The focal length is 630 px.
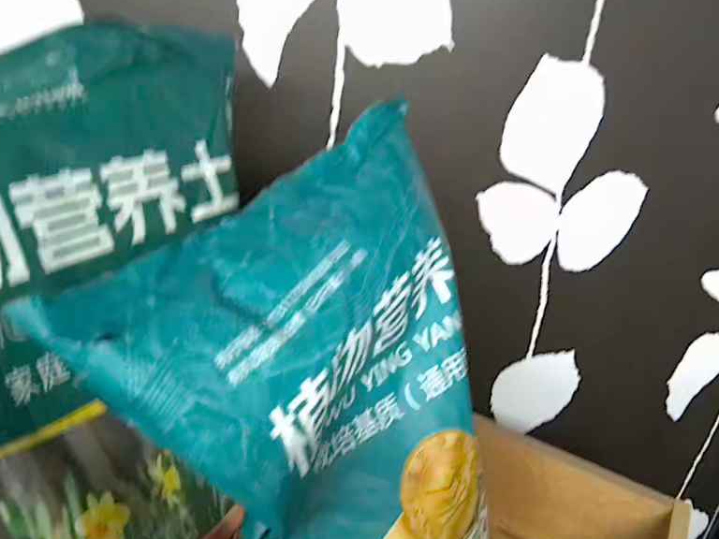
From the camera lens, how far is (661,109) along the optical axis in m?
0.47

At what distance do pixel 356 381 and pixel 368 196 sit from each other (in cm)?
7.7

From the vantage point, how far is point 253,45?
1.494 ft

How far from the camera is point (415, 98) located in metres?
0.47

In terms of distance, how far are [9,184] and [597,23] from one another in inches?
15.01

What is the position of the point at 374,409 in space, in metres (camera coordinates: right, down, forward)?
(0.009, 0.061, 0.283)

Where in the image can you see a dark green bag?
(19,298)

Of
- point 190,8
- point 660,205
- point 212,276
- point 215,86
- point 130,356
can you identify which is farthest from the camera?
point 660,205

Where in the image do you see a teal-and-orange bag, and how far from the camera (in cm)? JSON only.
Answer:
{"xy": [367, 457], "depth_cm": 27.8}

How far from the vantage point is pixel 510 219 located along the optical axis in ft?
1.66

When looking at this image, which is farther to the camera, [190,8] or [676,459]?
[676,459]

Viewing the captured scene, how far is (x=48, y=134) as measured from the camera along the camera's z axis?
273 millimetres

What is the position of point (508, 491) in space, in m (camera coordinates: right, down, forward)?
(0.113, 0.157, 0.449)

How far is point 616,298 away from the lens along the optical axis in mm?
533

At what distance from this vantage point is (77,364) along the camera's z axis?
7.57 inches

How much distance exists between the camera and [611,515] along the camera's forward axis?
410 millimetres

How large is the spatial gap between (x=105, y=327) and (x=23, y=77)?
0.442 ft

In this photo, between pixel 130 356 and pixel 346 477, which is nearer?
pixel 130 356

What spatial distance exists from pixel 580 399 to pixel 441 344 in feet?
1.11
